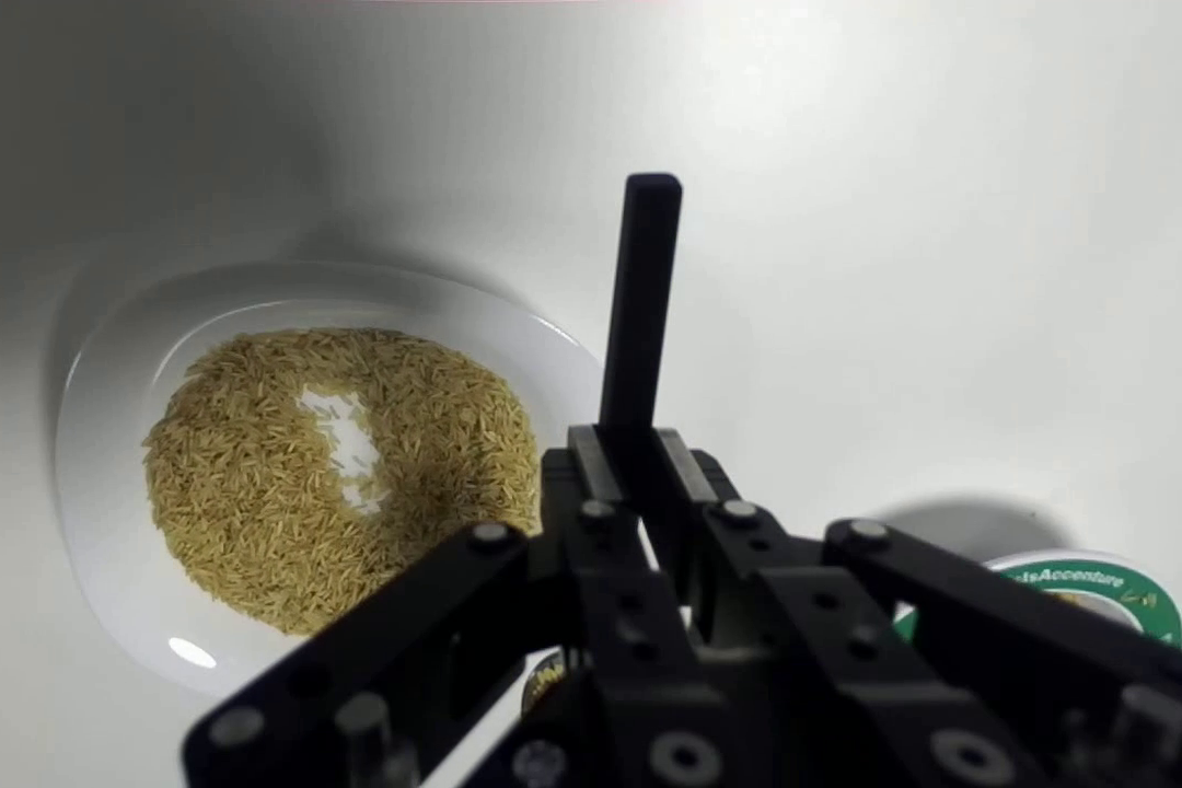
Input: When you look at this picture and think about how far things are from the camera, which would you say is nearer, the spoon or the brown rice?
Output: the spoon
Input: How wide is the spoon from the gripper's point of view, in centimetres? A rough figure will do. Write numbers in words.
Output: one centimetre
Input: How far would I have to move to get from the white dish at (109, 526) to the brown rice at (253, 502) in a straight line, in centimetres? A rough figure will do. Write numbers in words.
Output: six centimetres
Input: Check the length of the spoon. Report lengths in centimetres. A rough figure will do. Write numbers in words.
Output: five centimetres
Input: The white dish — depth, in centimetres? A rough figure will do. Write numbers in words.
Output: thirty-two centimetres
